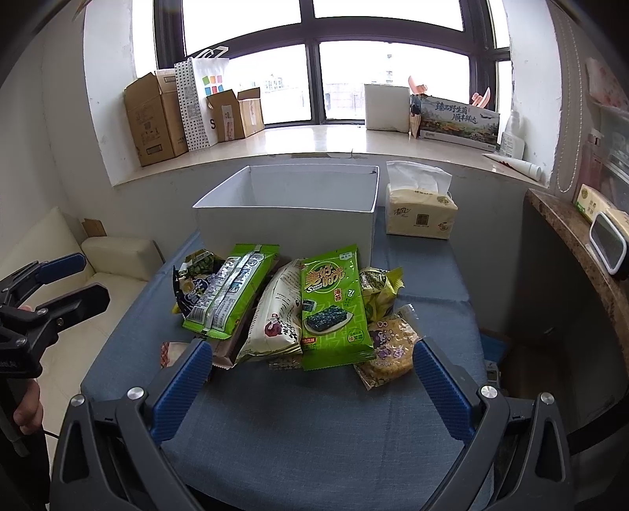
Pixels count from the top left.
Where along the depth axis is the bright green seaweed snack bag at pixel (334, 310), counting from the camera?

263 millimetres

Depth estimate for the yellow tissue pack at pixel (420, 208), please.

398 millimetres

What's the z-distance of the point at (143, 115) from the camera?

636 millimetres

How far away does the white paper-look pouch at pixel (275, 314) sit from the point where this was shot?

235 millimetres

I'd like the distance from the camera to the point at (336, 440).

199 millimetres

